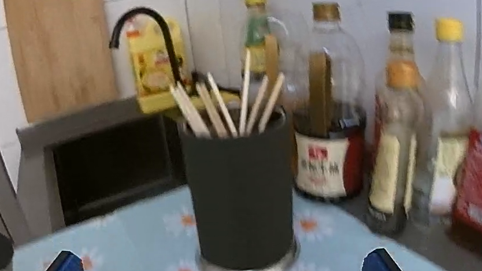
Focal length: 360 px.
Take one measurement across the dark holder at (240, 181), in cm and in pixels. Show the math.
Real size ≈ 9.7 cm
Edge pixels: (193, 208), (292, 194)
Apparent size = √((292 − 193)² + (208 − 194)²) = 100 px
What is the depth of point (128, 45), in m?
0.868
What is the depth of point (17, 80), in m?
0.772
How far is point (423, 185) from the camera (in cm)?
35.7
